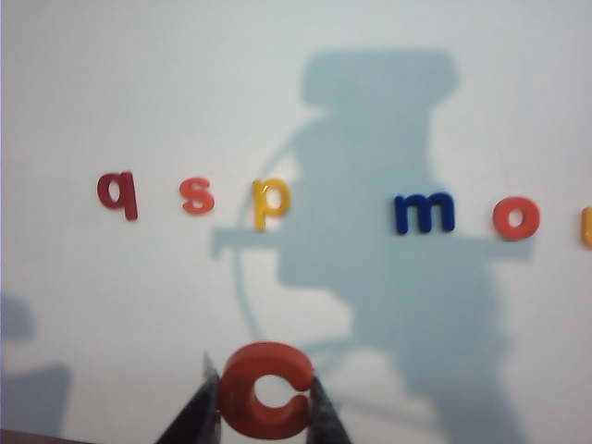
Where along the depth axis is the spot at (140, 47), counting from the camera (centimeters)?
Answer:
26.4 centimeters.
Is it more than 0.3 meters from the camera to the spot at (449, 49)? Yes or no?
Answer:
No.
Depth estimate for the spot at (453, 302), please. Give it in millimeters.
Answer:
257 millimeters.
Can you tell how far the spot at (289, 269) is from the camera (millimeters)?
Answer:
267 millimeters.
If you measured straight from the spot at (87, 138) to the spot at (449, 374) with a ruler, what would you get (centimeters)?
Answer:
27.5 centimeters.
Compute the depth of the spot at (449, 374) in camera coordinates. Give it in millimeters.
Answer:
262 millimeters.
